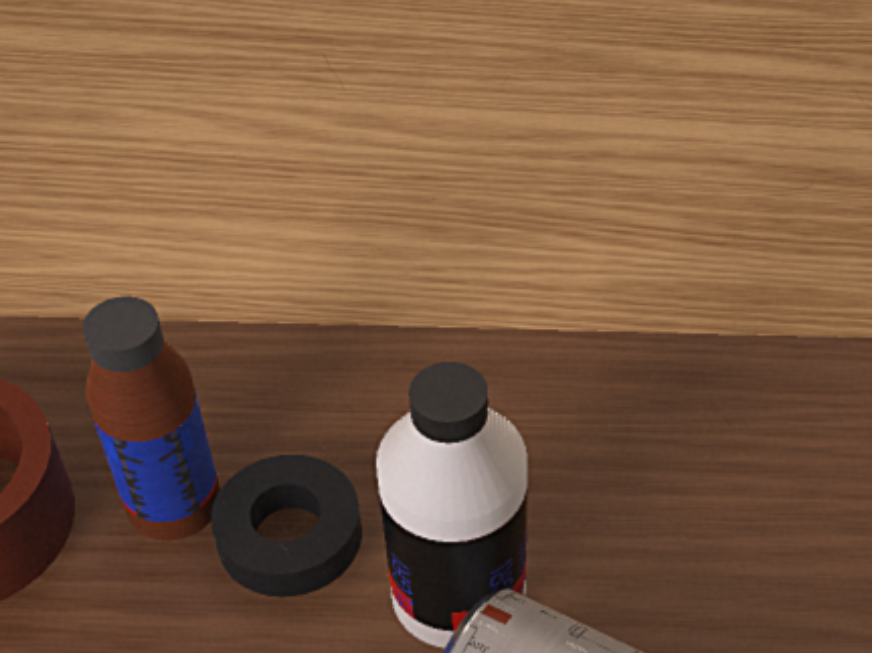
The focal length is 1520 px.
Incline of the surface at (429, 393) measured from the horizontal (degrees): 0°
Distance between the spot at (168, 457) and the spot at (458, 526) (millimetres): 145 mm
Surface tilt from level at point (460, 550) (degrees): 90°
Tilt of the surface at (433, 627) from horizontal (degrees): 89°
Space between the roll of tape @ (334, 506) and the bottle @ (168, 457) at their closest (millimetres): 4 mm
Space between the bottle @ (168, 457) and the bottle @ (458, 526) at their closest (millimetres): 91 mm
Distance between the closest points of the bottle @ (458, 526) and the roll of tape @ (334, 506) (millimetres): 21 mm
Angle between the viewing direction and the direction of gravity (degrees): 42°
